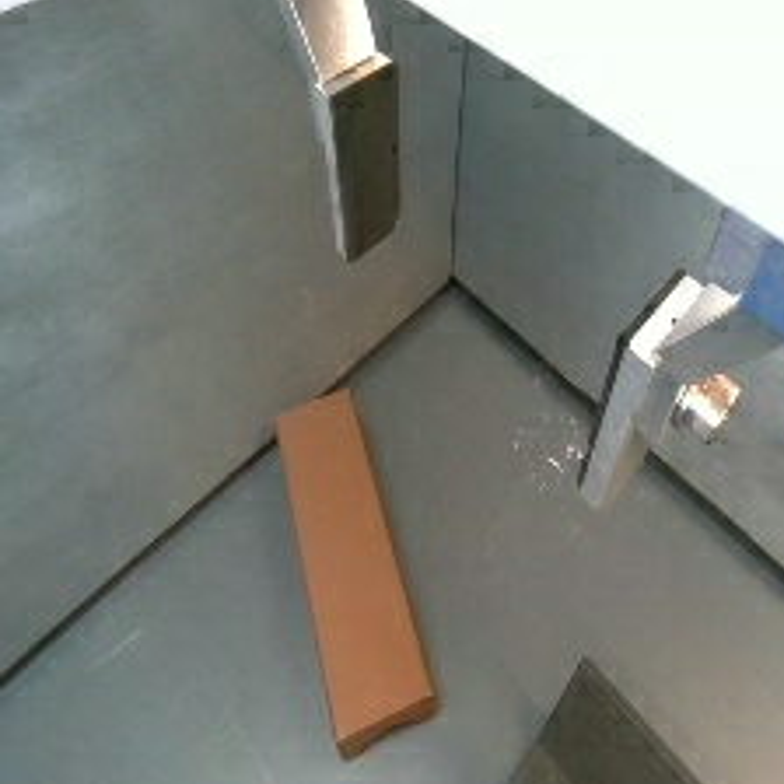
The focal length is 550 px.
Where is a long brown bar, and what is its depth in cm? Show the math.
Pixel: (372, 656)
Edge pixels: (310, 584), (395, 561)
Size in the image = sqrt((395 - 310)^2 + (584 - 561)^2) = 88 px
True size ≈ 4.3 cm
Distance = focal length * true size / size in the image = 550 * 4.3 / 88 = 26.9 cm
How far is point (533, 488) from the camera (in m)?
0.335
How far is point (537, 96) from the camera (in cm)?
37.4
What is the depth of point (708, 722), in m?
0.272
